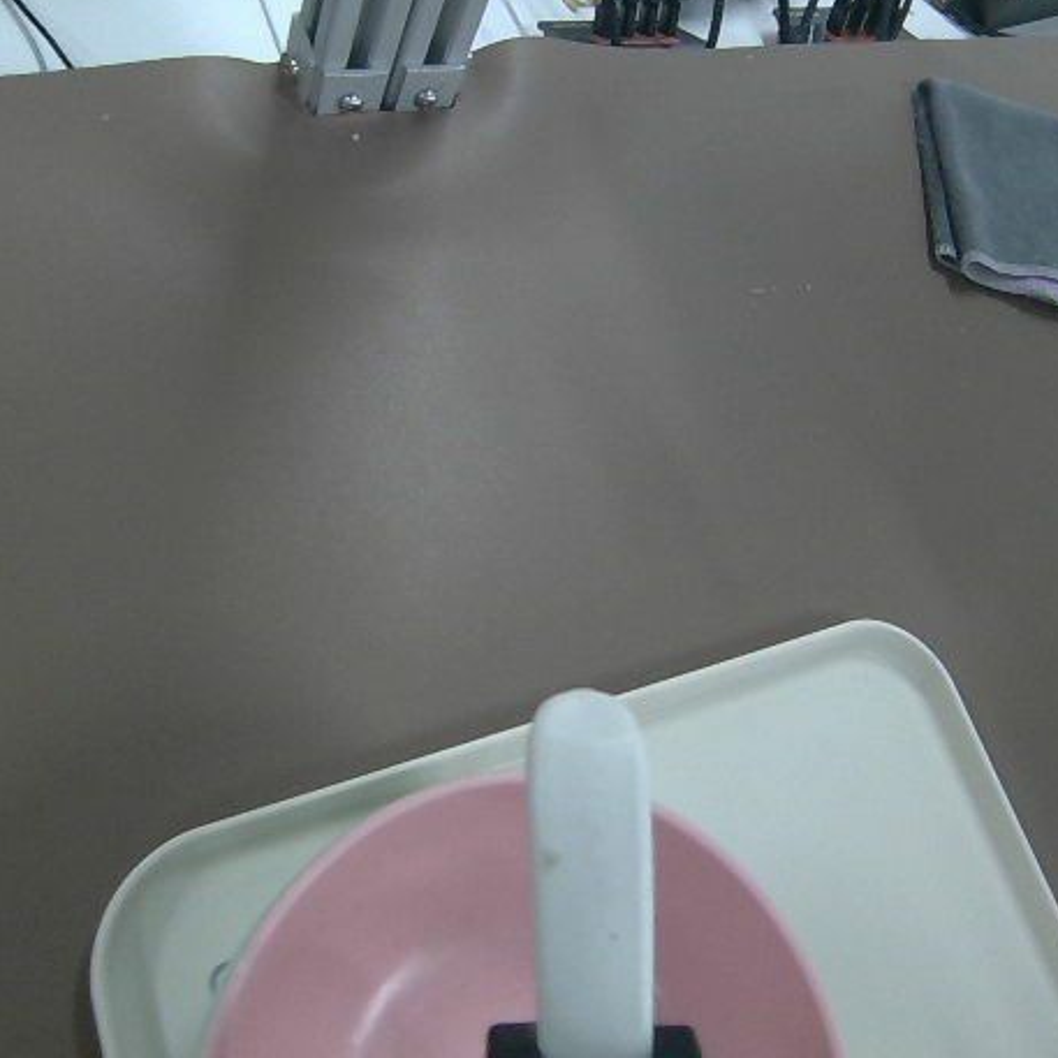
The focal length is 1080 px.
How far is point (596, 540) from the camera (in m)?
0.395
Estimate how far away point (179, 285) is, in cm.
38.1
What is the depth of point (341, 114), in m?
0.434
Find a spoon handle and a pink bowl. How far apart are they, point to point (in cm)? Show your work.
Spoon handle: pixel (589, 873), depth ≈ 13.8 cm
Pink bowl: pixel (403, 957), depth ≈ 26.5 cm
Offset across the image ≈ 7.3 cm
Depth offset = 26.5 - 13.8 = 12.7 cm
Total distance = √(offset across the image² + depth offset²) = √(7.3² + 12.7²) = 14.6 cm
